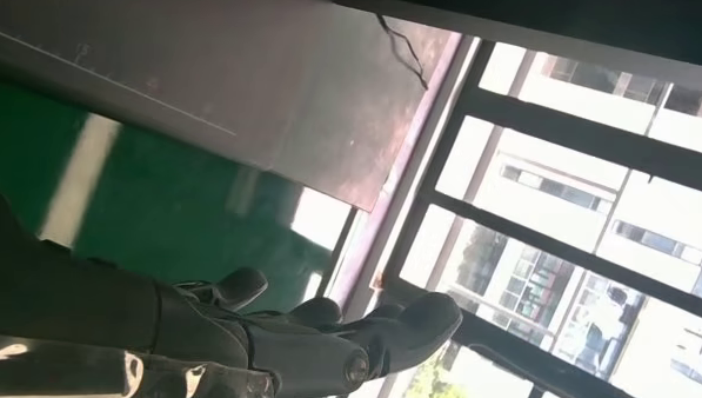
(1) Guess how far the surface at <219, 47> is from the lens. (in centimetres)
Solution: 31.8 centimetres
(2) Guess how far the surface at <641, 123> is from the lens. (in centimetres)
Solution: 275.9 centimetres
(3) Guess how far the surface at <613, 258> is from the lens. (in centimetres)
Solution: 277.4 centimetres
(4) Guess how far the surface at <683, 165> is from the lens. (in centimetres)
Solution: 276.3 centimetres
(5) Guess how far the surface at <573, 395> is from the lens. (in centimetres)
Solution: 262.4 centimetres
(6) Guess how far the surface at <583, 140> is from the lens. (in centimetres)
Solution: 288.4 centimetres
